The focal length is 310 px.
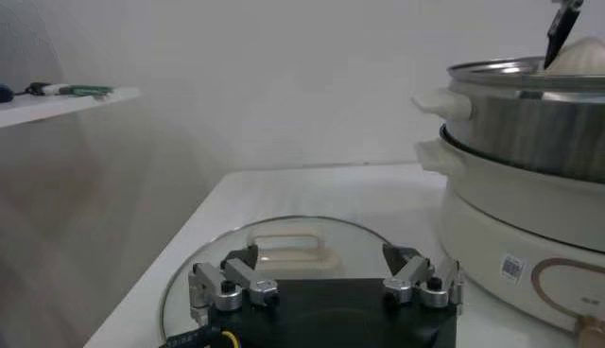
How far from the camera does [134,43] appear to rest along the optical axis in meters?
0.640

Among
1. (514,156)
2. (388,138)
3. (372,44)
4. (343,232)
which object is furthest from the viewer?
(388,138)

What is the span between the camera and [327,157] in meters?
0.708

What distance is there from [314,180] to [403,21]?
35.4 cm

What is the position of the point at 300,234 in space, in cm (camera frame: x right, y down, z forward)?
(-0.6, 6.1, 32.7)

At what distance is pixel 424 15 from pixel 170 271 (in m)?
0.618

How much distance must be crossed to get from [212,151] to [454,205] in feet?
1.784

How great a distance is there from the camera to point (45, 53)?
25.89 inches

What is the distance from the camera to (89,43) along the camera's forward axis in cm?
64.5

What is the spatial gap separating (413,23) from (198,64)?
0.439 meters

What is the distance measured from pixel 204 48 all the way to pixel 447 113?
52.1 cm

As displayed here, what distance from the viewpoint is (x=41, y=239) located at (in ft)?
2.770

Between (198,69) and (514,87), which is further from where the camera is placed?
(198,69)

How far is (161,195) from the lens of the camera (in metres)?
0.769

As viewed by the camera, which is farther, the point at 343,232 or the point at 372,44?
the point at 372,44

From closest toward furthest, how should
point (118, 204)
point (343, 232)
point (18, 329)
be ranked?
point (343, 232) → point (118, 204) → point (18, 329)

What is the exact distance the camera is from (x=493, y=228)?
28.7 centimetres

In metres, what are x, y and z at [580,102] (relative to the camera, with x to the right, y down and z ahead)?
(0.187, -0.051, 0.209)

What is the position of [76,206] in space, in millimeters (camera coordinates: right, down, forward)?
(-595, 77, 798)

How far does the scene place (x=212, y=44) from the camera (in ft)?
2.073

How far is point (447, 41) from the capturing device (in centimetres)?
60.2

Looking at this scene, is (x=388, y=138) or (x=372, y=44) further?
(x=388, y=138)

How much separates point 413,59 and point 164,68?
0.518 metres
